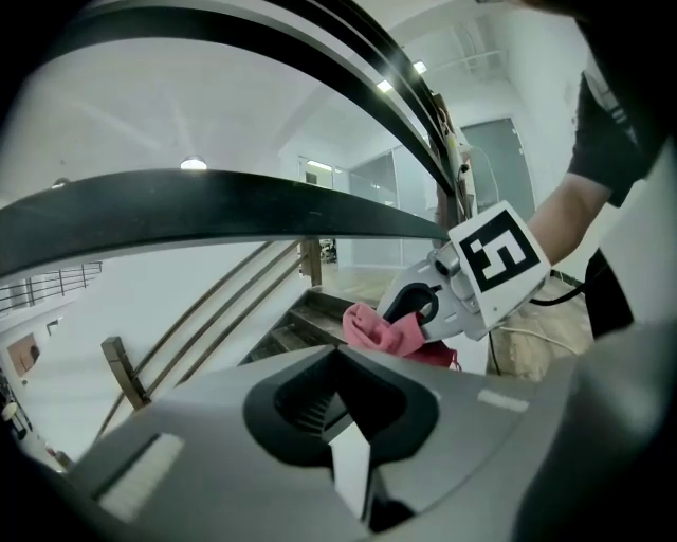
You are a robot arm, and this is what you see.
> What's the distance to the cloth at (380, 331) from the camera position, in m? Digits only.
0.168
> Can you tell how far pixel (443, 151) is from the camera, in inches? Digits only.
17.6
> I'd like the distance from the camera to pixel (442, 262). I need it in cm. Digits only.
13.8
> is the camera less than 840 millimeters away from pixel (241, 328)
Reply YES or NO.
NO
